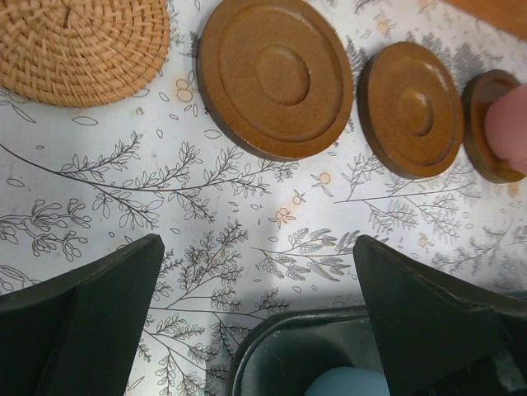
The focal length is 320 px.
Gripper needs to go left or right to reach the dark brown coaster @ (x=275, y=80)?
right
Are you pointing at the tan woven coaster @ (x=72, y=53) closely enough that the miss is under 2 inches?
no
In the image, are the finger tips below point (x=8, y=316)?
no
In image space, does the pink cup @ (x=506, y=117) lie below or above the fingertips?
above
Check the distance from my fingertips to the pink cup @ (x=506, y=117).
10.4 inches
